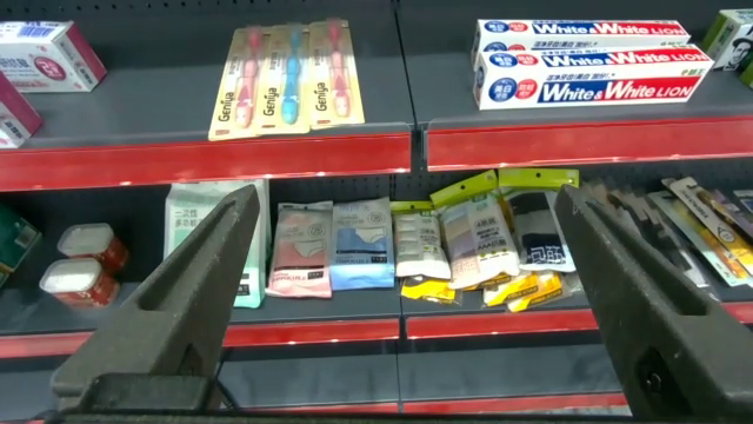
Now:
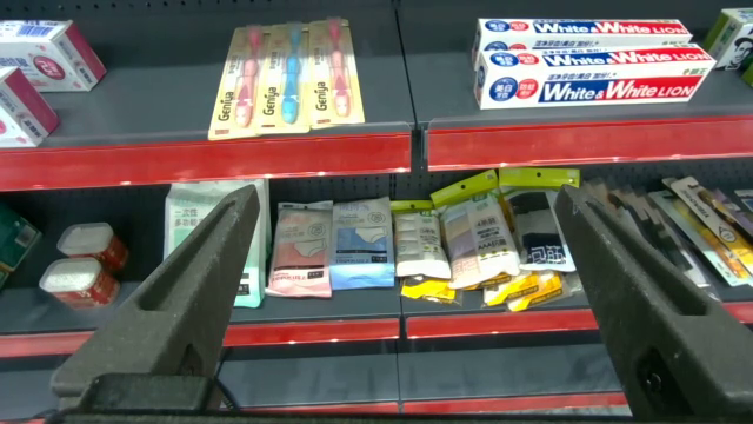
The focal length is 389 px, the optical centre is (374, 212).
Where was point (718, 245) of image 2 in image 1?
[717, 245]
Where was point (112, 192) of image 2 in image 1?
[112, 192]
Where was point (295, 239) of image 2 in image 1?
[295, 240]
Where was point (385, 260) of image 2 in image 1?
[385, 261]
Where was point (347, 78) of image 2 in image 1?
[347, 78]
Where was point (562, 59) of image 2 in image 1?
[561, 60]
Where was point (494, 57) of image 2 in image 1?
[494, 57]
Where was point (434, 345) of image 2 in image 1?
[434, 346]
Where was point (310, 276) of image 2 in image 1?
[310, 276]
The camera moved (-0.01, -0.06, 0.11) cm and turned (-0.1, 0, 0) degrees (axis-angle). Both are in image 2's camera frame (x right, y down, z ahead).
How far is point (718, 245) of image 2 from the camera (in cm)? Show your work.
In image 1: (717, 245)
Lens distortion: small
Corrected for the turn = (717, 245) rotated by (0.1, 0, 0) degrees = (717, 244)
Disparity in x = 717 - 718 = -1 px, too small to triangulate
Depth ≈ 81.5 cm
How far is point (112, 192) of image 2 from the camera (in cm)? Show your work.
In image 1: (112, 192)
Lens distortion: small
Corrected for the turn = (112, 192) rotated by (0.1, 0, 0) degrees = (112, 191)
Disparity in y = 191 - 192 = -1 px, too small to triangulate
Depth ≈ 79.0 cm
